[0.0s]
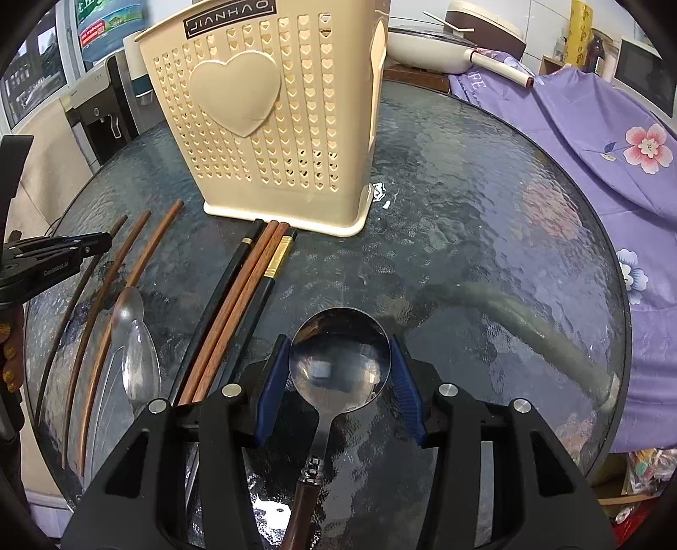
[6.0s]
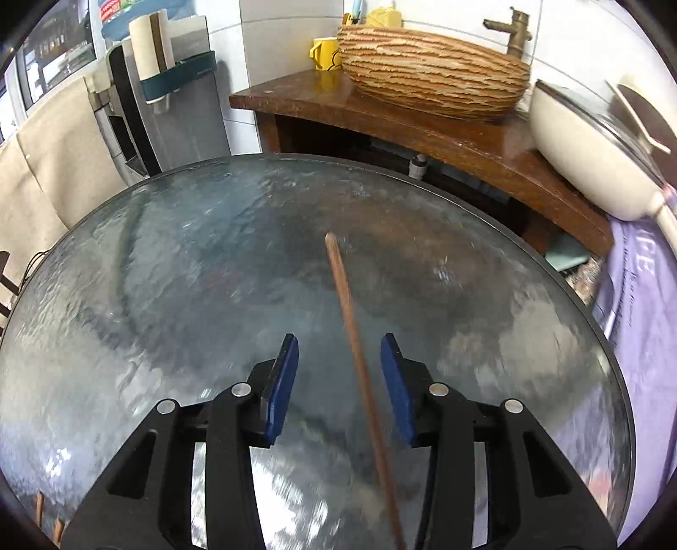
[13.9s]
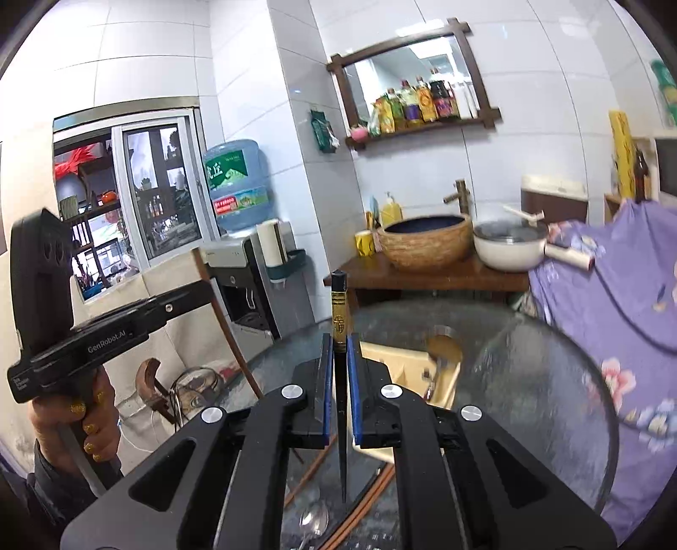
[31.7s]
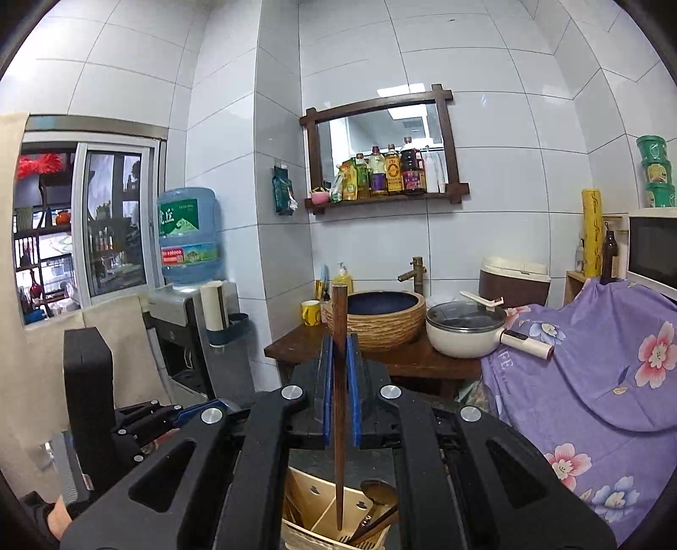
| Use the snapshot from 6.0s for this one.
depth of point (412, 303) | 16 centimetres |
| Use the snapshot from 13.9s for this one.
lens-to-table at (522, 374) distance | 36 centimetres |
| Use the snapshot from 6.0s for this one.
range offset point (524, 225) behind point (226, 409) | 29 centimetres |
